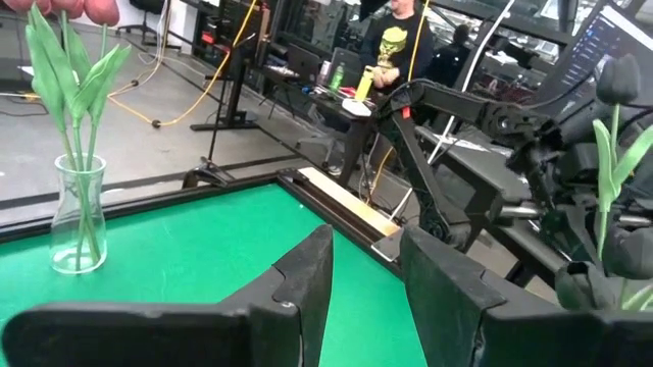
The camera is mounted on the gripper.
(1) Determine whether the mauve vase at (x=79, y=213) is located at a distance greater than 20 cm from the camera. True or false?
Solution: true
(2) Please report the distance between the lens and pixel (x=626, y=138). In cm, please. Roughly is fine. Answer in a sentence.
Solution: Pixel (x=626, y=138) is at a depth of 38 cm.
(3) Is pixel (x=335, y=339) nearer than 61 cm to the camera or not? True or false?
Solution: true
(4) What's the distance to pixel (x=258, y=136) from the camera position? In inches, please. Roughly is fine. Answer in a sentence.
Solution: Measured from the camera, pixel (x=258, y=136) is 135 in away.
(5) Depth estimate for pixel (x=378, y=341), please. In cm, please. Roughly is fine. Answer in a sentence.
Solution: The range from the camera to pixel (x=378, y=341) is 49 cm.
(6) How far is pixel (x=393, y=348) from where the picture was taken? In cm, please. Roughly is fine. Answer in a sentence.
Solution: Relative to the camera, pixel (x=393, y=348) sits at a depth of 49 cm.
